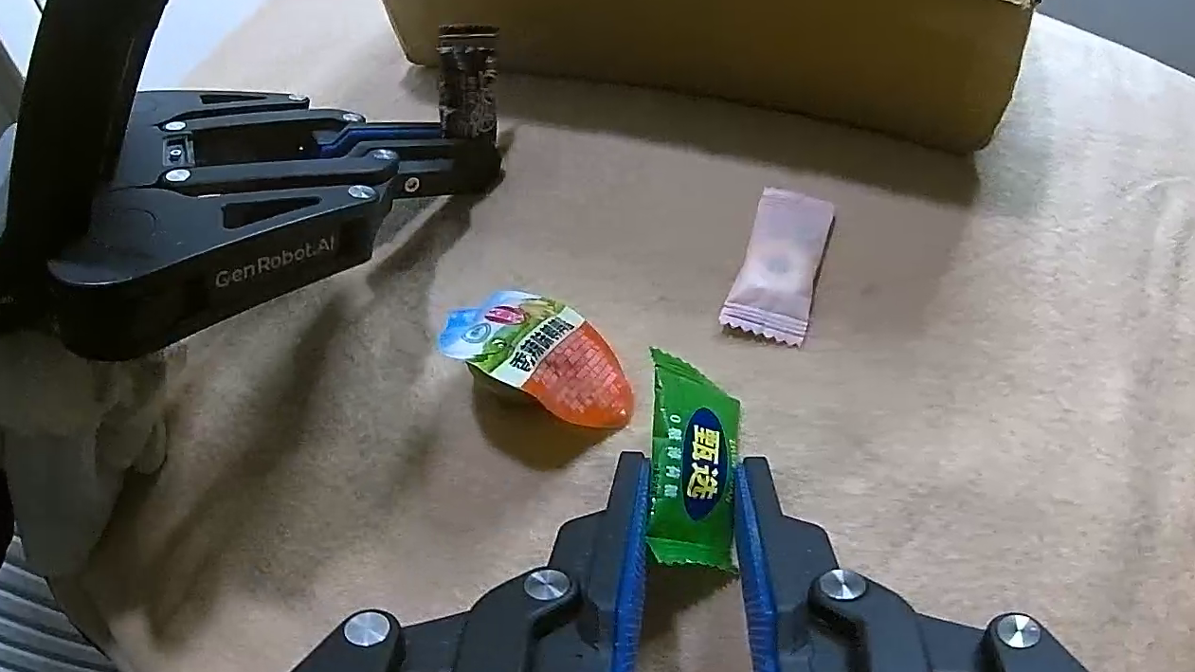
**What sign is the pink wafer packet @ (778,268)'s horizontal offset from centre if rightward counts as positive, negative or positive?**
positive

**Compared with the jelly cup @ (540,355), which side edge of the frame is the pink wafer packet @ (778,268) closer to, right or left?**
right

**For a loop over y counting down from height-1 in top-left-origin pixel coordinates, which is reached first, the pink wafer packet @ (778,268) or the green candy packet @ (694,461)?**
the green candy packet

